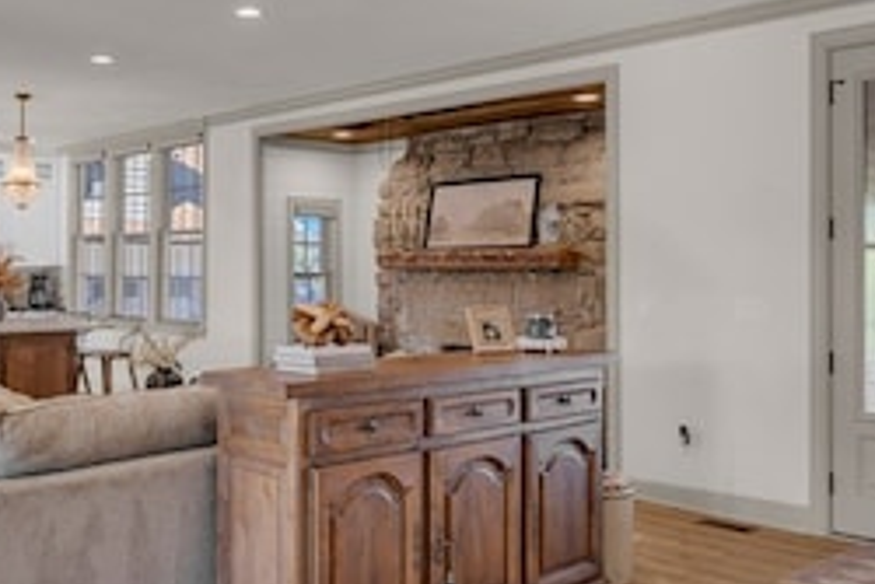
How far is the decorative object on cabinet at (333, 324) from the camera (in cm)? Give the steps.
Endpoints: (289, 326), (367, 325)
Physical span ~ 26.5 cm
Span in the image = sqrt((367 - 289)**2 + (326 - 325)**2) = 78 px
Focal length ~ 1010 px
Depth = focal length * physical span / span in the image = 1010 * 26.5 / 78 = 343.1 cm
